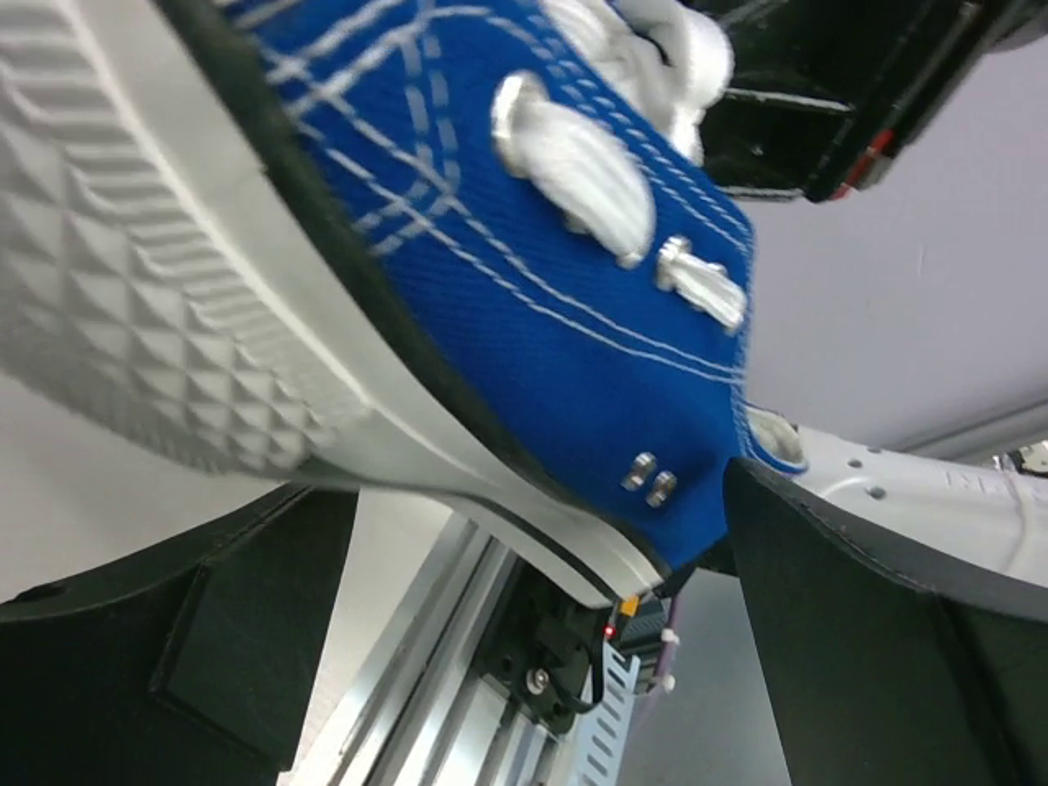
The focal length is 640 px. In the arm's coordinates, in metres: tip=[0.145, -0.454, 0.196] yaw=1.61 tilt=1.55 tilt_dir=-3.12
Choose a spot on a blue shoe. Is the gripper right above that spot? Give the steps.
Blue shoe: at (325, 241)
Spot straight below the gripper: (536, 476)
Offset right in the picture ≈ -0.076 m
Offset up in the picture ≈ -0.028 m, ignoring height (the point only appears above the landing spot because of the viewpoint)
Picture right, in the arm's axes = (cos(yaw), sin(yaw)) = (cos(1.61), sin(1.61)) = (-0.039, 0.999)
Picture up, in the arm's axes = (-sin(yaw), cos(yaw)) = (-0.999, -0.039)
Move = offset right · picture right + offset up · picture up = -0.076 · (-0.039, 0.999) + (-0.028) · (-0.999, -0.039) = (0.031, -0.075) m
Target = tip + move = (0.145, -0.454) + (0.031, -0.075) = (0.176, -0.529) m
Length of the move = √(0.031² + (-0.075)²) = 0.081 m
Lined up (within 0.02 m)? 0.081 ≥ 0.02, so no
